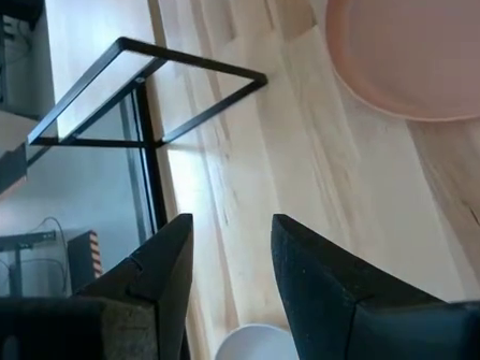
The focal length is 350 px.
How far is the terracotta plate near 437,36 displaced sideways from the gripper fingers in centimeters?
right 16.4 centimetres
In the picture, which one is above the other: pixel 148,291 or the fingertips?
the fingertips
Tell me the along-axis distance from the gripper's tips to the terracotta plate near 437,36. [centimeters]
roughly 18.1 centimetres
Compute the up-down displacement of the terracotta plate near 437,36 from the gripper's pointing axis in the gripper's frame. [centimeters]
up 6.1 centimetres
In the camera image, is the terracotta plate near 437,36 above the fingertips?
yes
